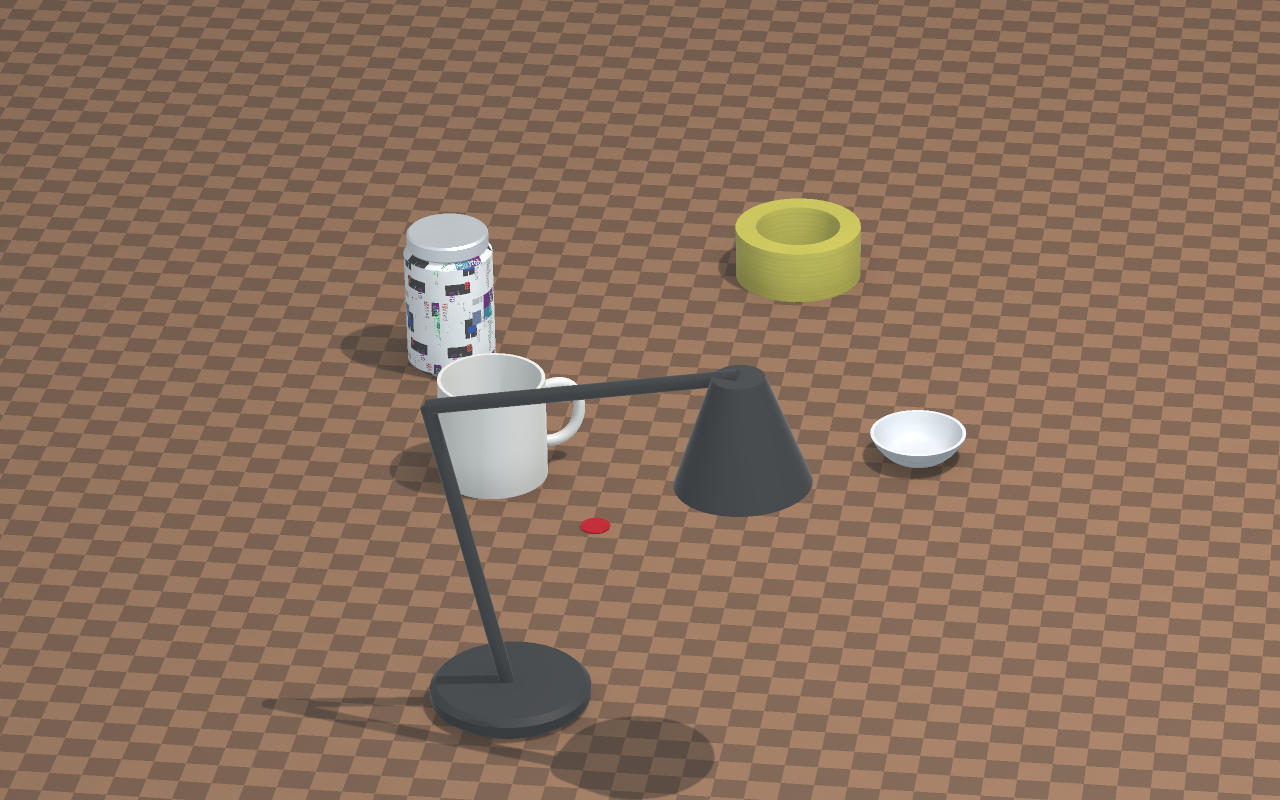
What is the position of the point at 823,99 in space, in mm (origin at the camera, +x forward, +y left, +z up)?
(5125, -177, 290)

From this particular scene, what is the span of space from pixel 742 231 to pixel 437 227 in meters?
0.31

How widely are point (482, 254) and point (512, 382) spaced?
159 mm

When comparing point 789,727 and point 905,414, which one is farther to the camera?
point 905,414

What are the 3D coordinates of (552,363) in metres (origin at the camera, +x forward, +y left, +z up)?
(4.655, 0.077, 0.032)

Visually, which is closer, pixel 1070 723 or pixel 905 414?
pixel 1070 723

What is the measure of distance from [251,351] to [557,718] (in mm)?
701

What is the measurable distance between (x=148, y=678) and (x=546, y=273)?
2.492 feet

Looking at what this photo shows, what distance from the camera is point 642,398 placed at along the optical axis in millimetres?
4595

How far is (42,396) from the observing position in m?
4.62

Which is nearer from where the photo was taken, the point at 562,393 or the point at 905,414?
the point at 562,393

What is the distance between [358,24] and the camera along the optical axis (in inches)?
208.60

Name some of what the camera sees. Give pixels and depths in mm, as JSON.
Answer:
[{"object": "mug", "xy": [503, 435], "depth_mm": 4416}, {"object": "coin", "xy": [595, 525], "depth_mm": 4397}]

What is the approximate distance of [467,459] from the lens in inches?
174.46

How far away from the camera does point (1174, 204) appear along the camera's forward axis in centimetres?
491.1

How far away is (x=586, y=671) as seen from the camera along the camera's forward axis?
4169mm

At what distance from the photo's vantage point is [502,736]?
410.4 cm

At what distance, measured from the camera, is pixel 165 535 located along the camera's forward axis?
4.40m
